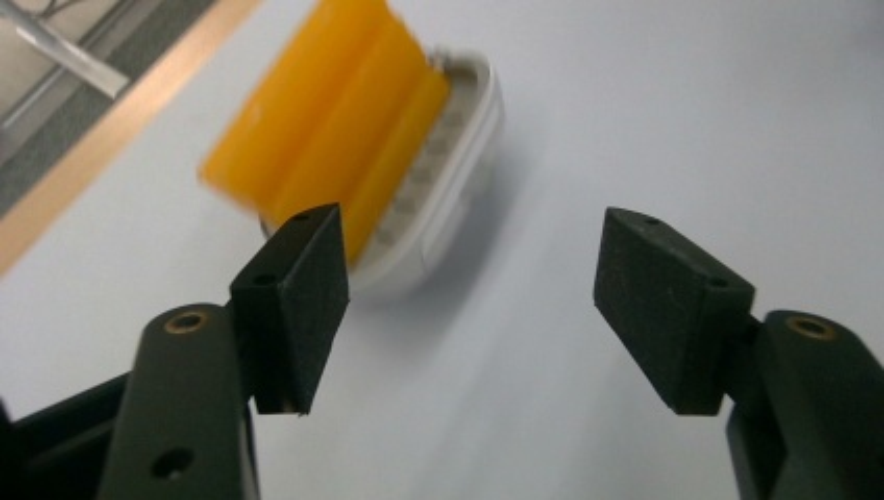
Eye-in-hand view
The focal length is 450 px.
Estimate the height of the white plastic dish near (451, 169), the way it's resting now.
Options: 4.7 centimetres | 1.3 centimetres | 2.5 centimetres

4.7 centimetres

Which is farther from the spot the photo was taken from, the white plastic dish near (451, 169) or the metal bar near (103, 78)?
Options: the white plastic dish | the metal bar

the metal bar

